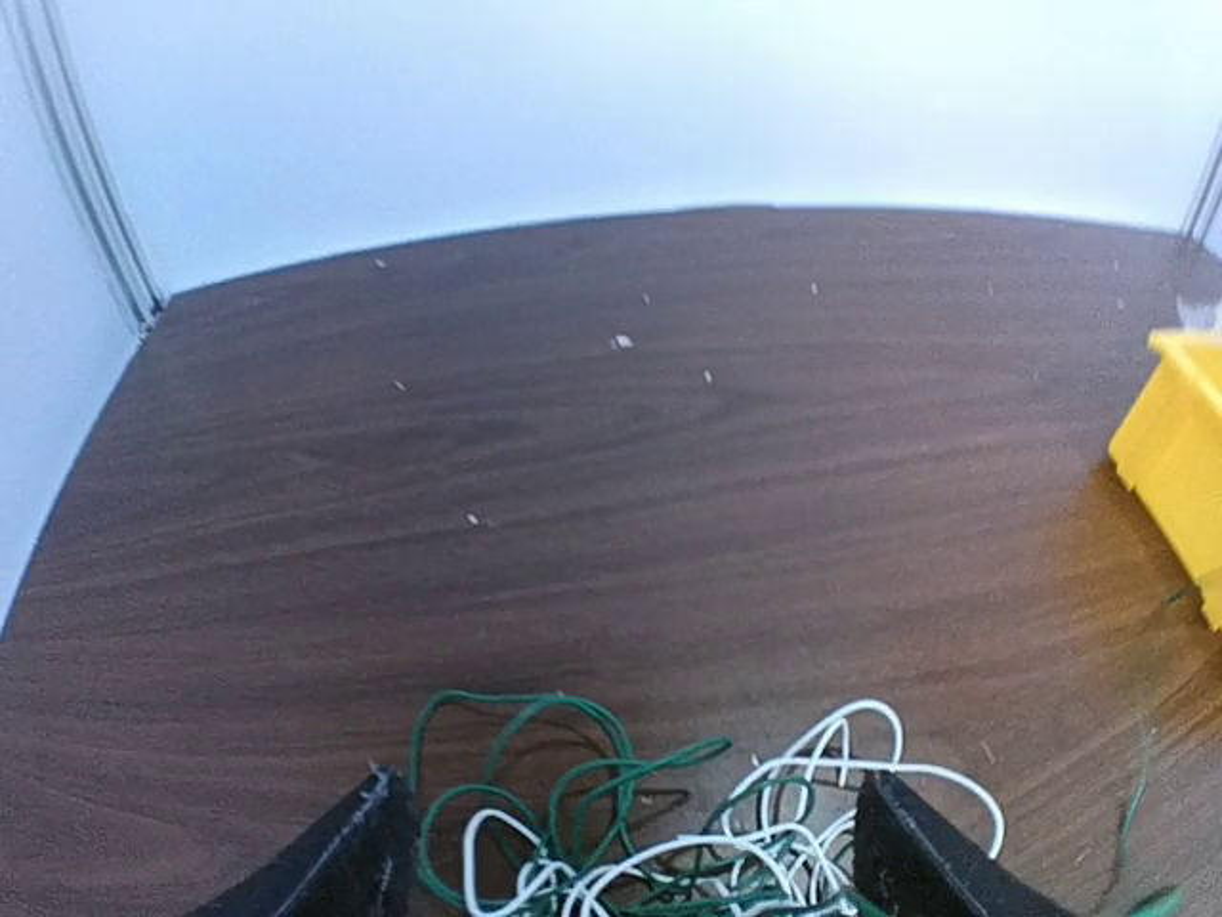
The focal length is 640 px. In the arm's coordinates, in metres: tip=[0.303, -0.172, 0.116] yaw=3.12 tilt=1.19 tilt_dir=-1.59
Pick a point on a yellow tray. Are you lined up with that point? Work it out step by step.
Yellow tray: pixel (1165, 447)
Where the gripper would land if it went straight down: (633, 894)
Offset right in the picture ≈ 0.265 m
Offset up in the picture ≈ 0.156 m
Picture right, in the arm's axes = (cos(yaw), sin(yaw)) = (cos(3.12), sin(3.12)) = (-1.000, 0.022)
Picture up, in the arm's axes = (-sin(yaw), cos(yaw)) = (-0.022, -1.000)
Move = offset right × picture right + offset up × picture up = 0.265 × (-1.000, 0.022) + 0.156 × (-0.022, -1.000) = (-0.268, -0.150) m
New position = tip + move = (0.303, -0.172) + (-0.268, -0.150) = (0.035, -0.322) m
Length of the move = √((-0.268)² + (-0.150)²) = 0.307 m
Lined up (within 0.02 m)? 0.307 ≥ 0.02, so no
